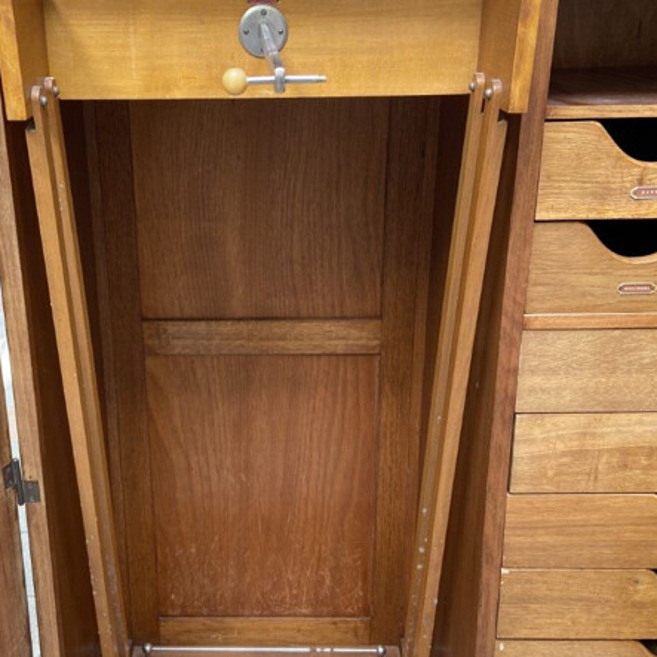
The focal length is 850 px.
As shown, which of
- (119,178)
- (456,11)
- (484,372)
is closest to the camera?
(456,11)

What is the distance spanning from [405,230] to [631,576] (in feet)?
2.32

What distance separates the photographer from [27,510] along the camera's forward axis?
1.23 m

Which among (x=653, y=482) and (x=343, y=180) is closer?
(x=653, y=482)

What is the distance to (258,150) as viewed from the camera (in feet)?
5.10

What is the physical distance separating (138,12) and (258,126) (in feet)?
1.66

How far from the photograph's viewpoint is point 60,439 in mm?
1349

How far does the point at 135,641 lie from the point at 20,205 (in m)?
1.19

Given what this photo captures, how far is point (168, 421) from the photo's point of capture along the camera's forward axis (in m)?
1.74

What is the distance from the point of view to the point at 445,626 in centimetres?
163

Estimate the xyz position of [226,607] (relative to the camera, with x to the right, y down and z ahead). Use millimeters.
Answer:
(-235, 639, 1920)

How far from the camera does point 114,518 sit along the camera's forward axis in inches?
69.9

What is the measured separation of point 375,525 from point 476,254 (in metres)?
0.86

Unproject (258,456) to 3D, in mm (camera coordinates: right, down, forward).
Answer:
(-149, 271, 1789)

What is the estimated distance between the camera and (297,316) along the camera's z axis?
5.53 ft

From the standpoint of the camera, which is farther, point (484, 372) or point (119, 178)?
point (119, 178)

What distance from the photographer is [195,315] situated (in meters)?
1.66

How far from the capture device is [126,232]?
5.19ft

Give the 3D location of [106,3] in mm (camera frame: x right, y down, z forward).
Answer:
(-281, -410, 1047)

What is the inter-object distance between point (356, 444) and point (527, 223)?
0.78 m

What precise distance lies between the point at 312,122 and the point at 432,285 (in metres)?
0.38

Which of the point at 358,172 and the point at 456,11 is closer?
the point at 456,11

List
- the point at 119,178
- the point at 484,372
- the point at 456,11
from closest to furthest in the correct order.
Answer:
the point at 456,11 → the point at 484,372 → the point at 119,178
